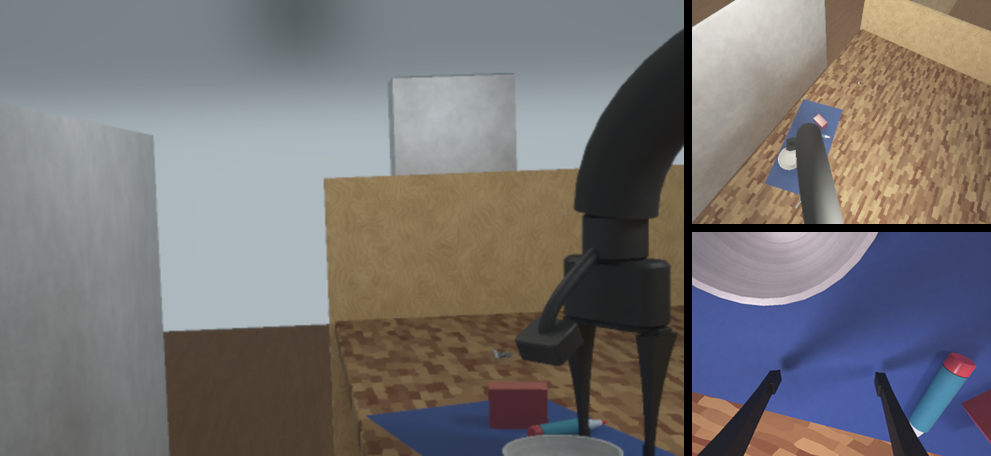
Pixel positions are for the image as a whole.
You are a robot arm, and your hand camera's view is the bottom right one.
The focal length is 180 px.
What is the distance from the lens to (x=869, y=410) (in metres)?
0.16

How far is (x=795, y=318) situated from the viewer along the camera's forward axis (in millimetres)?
122

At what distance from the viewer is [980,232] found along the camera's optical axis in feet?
0.33

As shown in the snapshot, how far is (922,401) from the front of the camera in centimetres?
14.5

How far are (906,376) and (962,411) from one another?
0.220ft

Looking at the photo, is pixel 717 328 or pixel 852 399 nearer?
pixel 717 328

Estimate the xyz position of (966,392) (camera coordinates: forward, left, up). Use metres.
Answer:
(0.152, -0.103, -0.040)

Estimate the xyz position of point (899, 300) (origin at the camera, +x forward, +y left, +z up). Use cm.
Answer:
(11.7, -3.7, 2.8)

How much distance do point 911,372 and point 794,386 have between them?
93 mm

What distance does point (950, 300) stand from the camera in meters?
0.12

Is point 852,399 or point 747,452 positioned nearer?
point 852,399

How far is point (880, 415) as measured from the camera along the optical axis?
0.16 meters

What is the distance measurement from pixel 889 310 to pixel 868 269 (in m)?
0.03

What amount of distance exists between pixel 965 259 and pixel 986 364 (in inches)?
3.23

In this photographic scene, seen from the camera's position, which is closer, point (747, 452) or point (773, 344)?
point (773, 344)

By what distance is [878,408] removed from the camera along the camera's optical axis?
0.16 m

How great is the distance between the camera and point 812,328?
125mm
